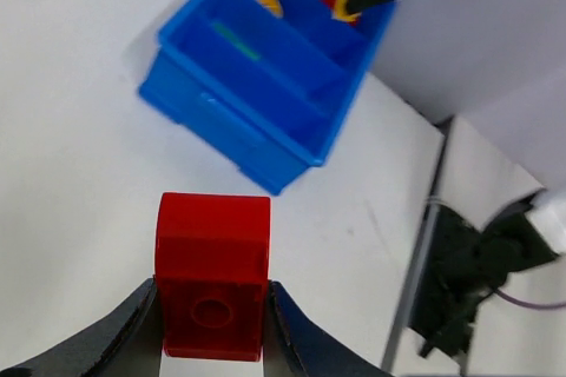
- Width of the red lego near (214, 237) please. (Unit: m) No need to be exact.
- 0.03 m
